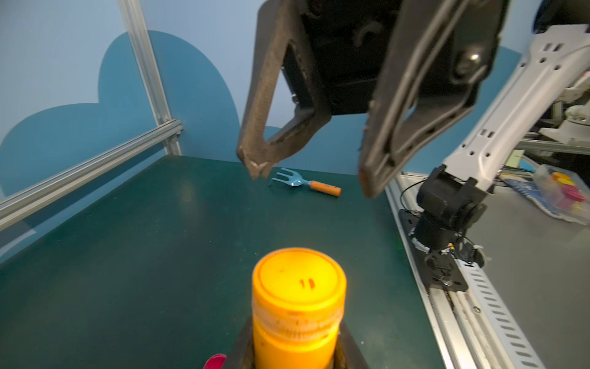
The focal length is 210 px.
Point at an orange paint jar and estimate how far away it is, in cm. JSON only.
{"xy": [296, 332], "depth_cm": 6.2}
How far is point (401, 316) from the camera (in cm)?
31.2
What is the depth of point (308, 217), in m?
0.473
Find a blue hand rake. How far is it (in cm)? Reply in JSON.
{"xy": [294, 180], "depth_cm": 55.4}
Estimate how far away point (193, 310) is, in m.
0.300
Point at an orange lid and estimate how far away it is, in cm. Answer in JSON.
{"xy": [298, 281], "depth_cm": 6.8}
